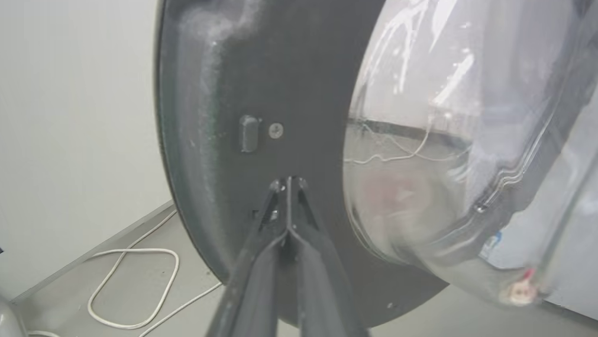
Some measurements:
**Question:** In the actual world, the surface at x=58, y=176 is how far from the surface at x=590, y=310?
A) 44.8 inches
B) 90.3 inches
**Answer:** A)

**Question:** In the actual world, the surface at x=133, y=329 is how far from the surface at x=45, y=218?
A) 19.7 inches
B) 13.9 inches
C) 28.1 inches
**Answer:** B)

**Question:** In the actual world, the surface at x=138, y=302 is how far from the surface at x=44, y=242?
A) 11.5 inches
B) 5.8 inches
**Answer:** A)

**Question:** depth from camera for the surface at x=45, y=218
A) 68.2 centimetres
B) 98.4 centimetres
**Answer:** A)

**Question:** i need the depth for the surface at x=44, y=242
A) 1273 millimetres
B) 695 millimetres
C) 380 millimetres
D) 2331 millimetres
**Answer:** B)

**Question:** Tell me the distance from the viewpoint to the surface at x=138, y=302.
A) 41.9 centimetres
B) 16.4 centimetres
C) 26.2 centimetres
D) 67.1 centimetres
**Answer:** D)

